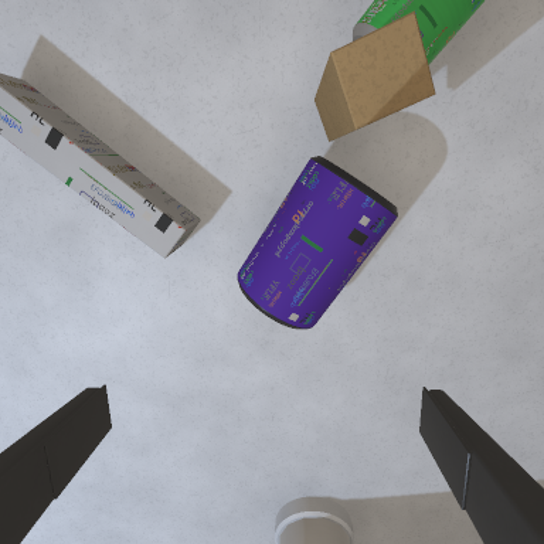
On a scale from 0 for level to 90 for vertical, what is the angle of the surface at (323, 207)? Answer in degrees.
~24°.
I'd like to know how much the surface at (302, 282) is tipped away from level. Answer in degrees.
~3°.
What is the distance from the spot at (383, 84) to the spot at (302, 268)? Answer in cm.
~11.5 centimeters.
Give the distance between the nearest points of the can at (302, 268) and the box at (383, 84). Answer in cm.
~1.4 centimeters.
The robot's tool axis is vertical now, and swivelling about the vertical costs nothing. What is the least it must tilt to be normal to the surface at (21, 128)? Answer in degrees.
~0°.
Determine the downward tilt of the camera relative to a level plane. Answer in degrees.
~71°.
